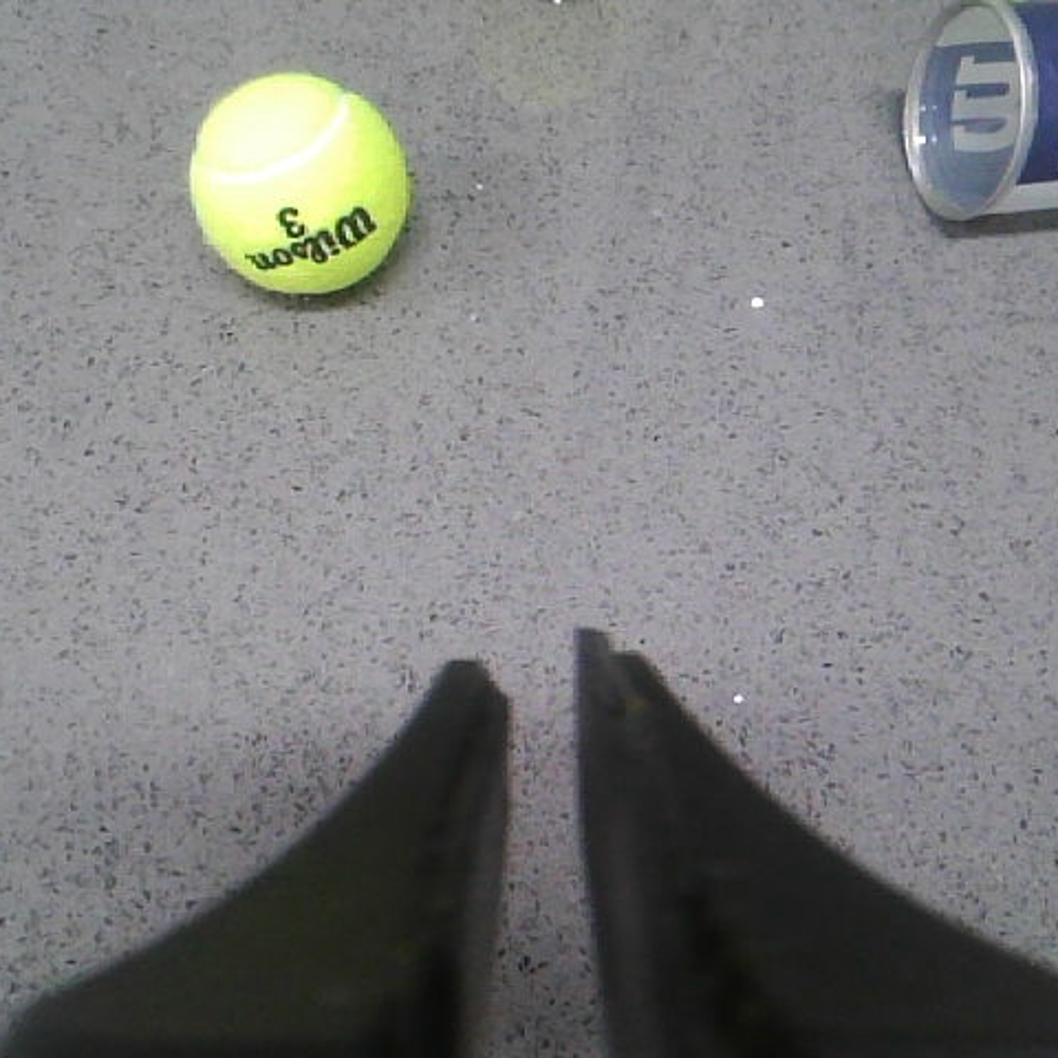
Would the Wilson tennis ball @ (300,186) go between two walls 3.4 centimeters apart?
No.

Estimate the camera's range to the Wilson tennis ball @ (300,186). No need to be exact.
I'd estimate 0.32 meters.

